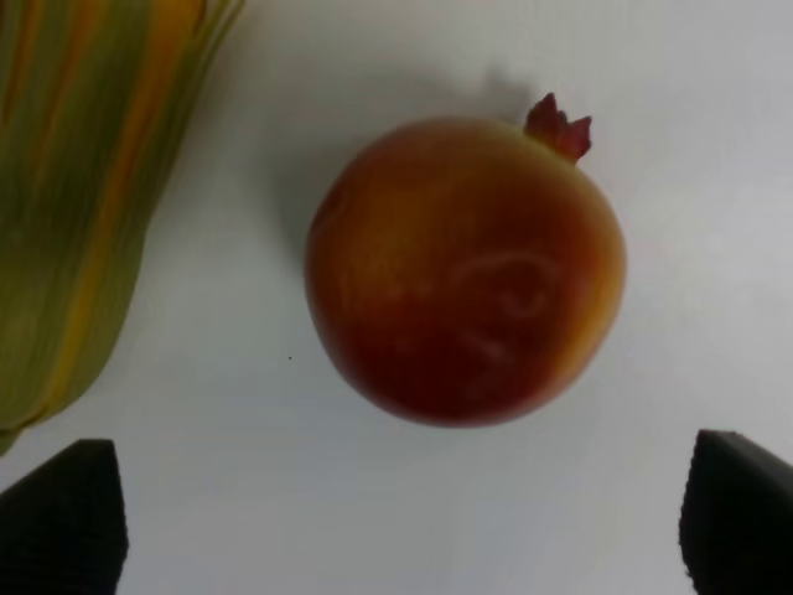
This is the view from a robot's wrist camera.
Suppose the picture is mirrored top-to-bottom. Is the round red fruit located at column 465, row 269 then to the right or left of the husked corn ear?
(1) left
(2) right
2
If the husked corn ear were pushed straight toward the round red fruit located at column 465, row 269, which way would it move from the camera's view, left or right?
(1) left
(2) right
2
